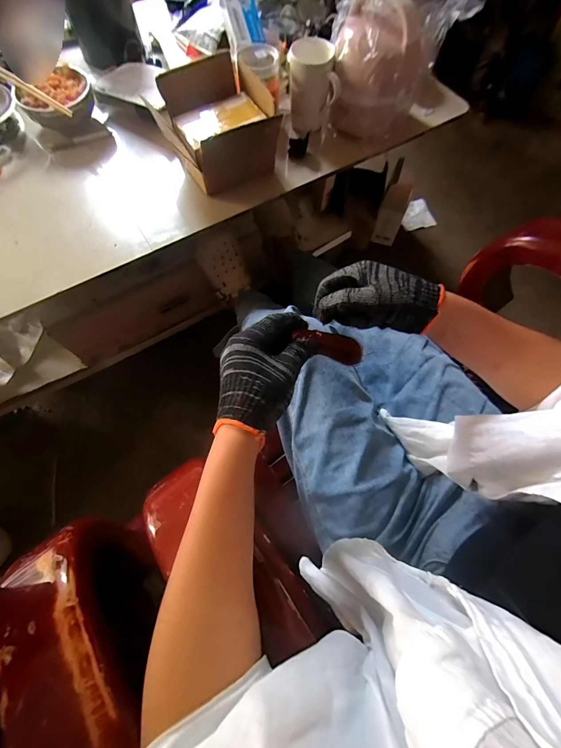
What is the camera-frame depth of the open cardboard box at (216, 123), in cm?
59.5
